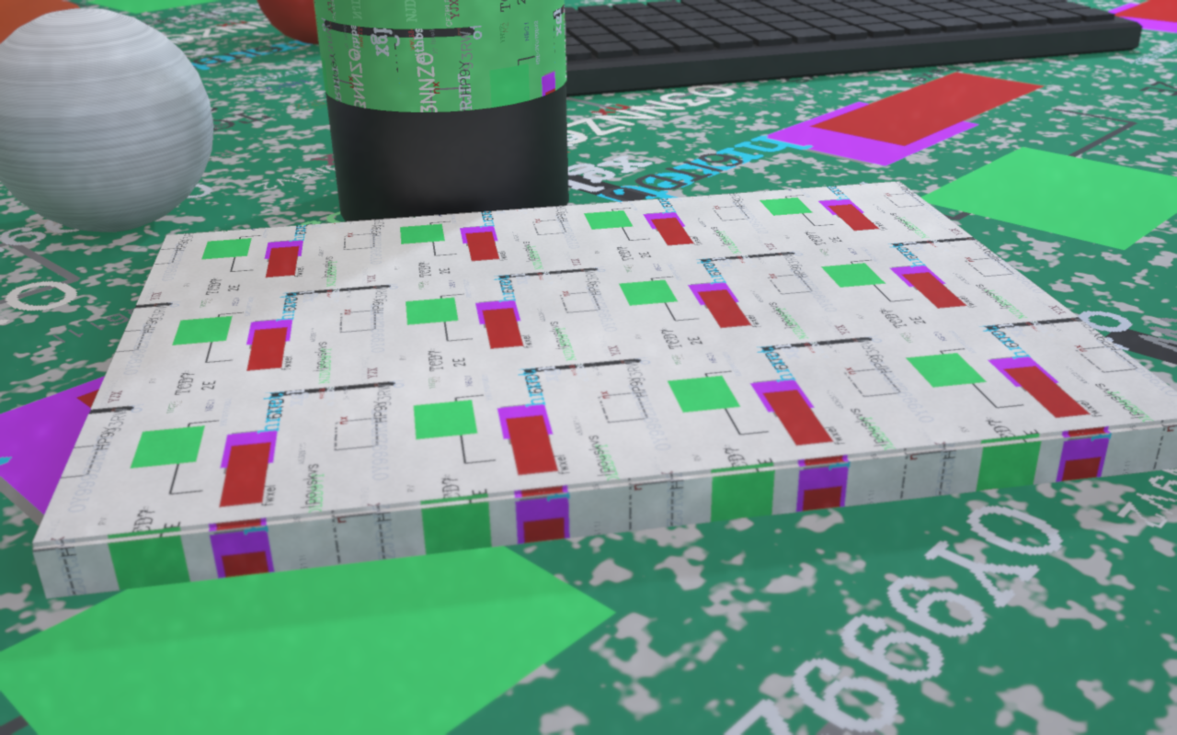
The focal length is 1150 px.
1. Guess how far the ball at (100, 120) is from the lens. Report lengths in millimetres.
322 mm.
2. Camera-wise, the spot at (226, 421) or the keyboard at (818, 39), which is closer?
The spot at (226, 421).
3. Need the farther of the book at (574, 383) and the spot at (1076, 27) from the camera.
The spot at (1076, 27).
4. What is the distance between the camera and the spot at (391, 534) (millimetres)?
206 mm.
